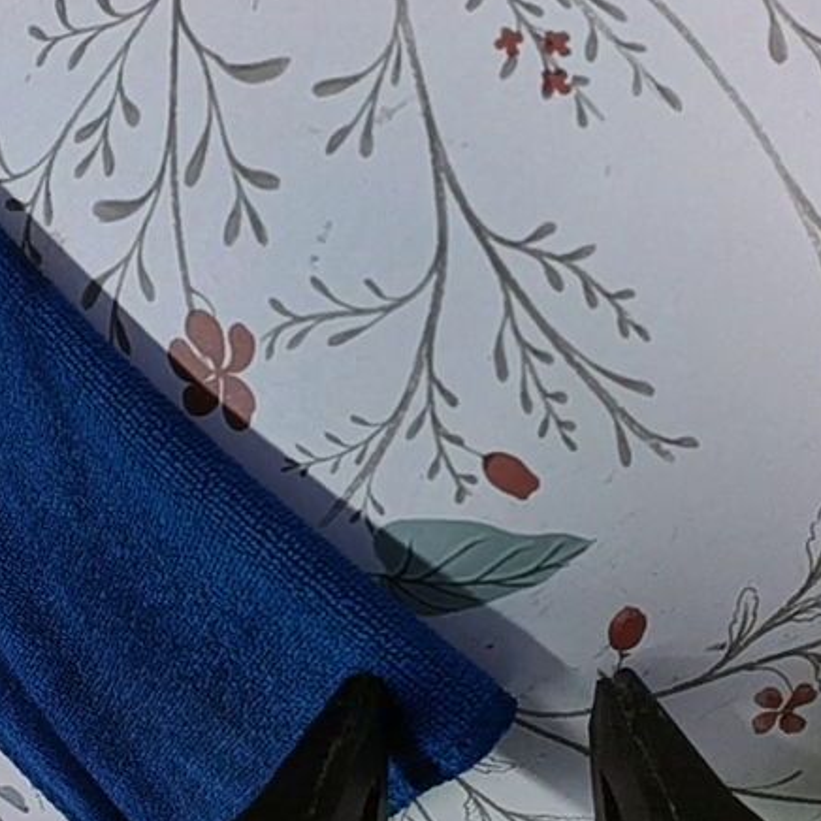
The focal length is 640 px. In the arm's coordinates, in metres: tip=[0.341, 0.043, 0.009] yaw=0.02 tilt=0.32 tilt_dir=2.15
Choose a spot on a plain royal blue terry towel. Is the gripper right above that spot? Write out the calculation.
Plain royal blue terry towel: at (140, 622)
Going straight down, the gripper lands at: (488, 701)
Offset right in the image ~ -0.067 m
Offset up in the image ~ 0.004 m
Image right, in the arm's axes = (cos(yaw), sin(yaw)) = (cos(0.02), sin(0.02)) = (1.000, 0.020)
Image up, in the arm's axes = (-sin(yaw), cos(yaw)) = (-0.020, 1.000)
Move = offset right * image right + offset up * image up = -0.067 * (1.000, 0.020) + 0.004 * (-0.020, 1.000) = (-0.067, 0.003) m
Target = tip + move = (0.341, 0.043) + (-0.067, 0.003) = (0.274, 0.046) m
Length of the move = sqrt((-0.067)**2 + 0.003**2) = 0.067 m
Lined up (within 0.02 m)? 0.067 >= 0.02, so no
